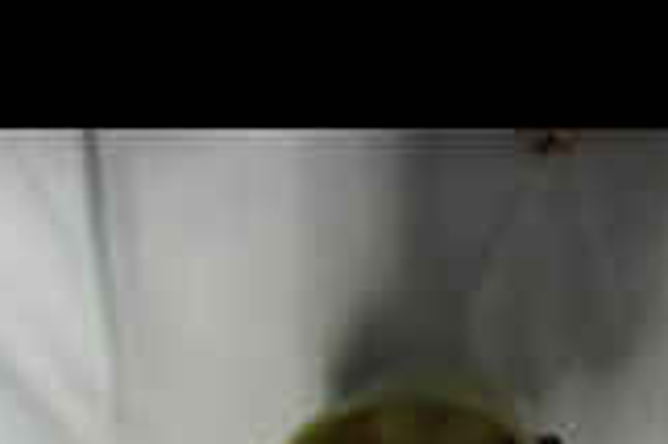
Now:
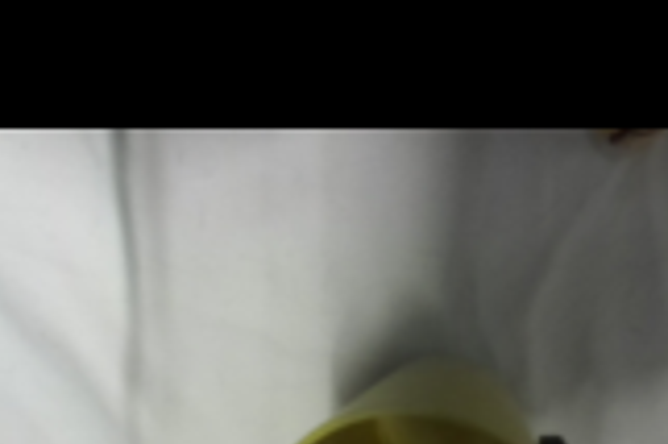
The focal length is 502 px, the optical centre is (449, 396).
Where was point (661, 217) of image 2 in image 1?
[590, 223]
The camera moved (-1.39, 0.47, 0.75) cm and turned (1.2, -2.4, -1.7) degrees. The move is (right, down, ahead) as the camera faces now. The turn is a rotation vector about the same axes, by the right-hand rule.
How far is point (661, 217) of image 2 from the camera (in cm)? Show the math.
Same point in image 1: (590, 223)
Lens distortion: small
With the camera's turn undone = (590, 223) rotated by (-1.2, 2.4, 1.7) degrees = (617, 237)
Disparity in x = 617 - 661 = -44 px
Pixels from centre = 617 - 449 = 168 px
Depth = (focal length * move right - pixels from centre * move ahead) / disparity = (502 * (-1.39) - 168 * 0.75) / (-44) = (-697.78 - 126) / (-44) = -823.78 / (-44) = 18.7 cm
